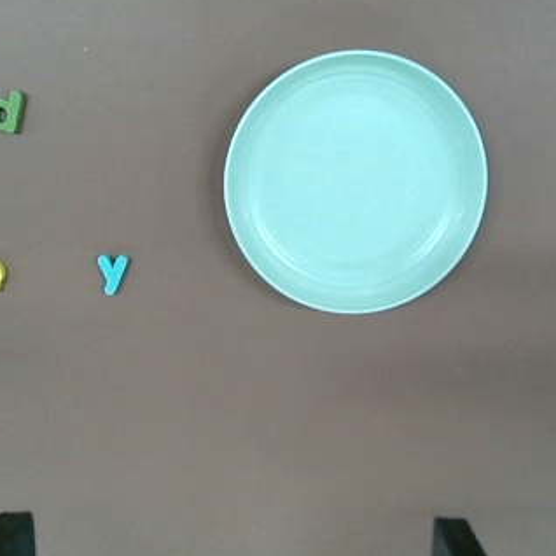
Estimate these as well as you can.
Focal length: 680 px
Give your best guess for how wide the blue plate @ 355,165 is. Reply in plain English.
It measures about 0.199 m.

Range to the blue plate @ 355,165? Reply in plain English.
Somewhere near 0.528 m.

